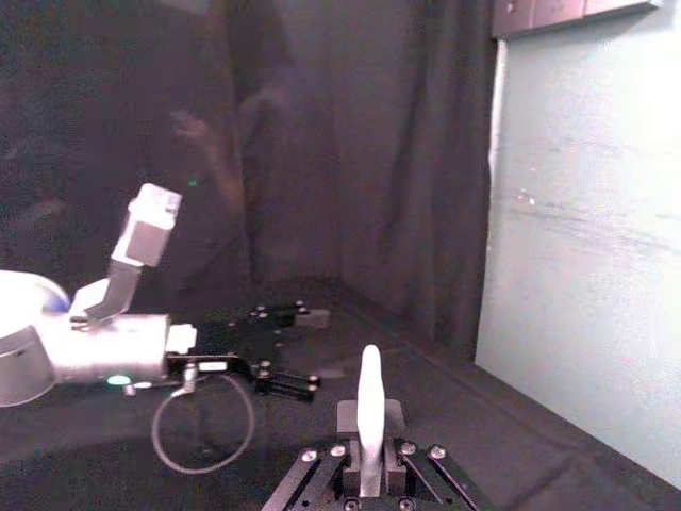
Is it the point at [121, 413] or the point at [200, 63] that's closer to the camera?
the point at [121, 413]

How much distance separates the camera from the point at [664, 263]?
62.4 centimeters

What distance is the point at [628, 29] from the camera at?
62.4 centimeters

how far away is the point at [286, 202] from the camera in this shot
83.4 centimeters

Out of the point at [310, 441] and the point at [153, 70], which is closer in?
the point at [310, 441]

